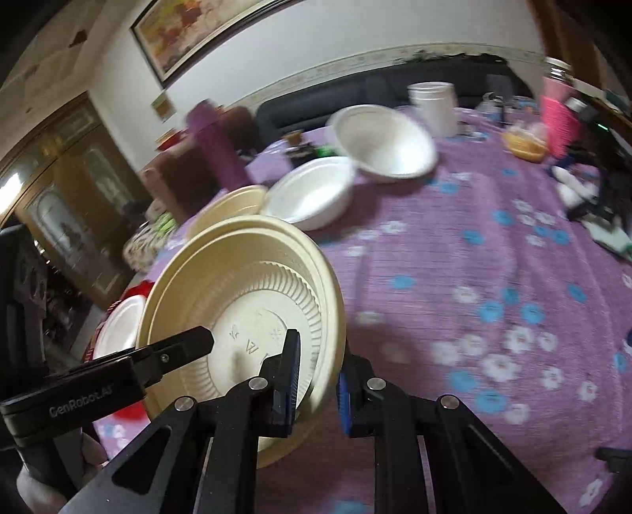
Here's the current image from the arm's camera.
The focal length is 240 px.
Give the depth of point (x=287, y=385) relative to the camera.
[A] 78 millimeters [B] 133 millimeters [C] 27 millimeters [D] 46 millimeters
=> [A] 78 millimeters
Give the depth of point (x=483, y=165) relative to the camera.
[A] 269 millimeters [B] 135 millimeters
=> [A] 269 millimeters
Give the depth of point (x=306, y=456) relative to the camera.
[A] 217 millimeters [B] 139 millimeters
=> [B] 139 millimeters
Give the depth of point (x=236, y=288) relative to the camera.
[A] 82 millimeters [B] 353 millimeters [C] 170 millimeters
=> [C] 170 millimeters
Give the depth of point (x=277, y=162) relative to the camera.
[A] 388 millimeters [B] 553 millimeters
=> [B] 553 millimeters
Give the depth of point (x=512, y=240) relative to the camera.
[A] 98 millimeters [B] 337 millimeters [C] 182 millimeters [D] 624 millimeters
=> [C] 182 millimeters
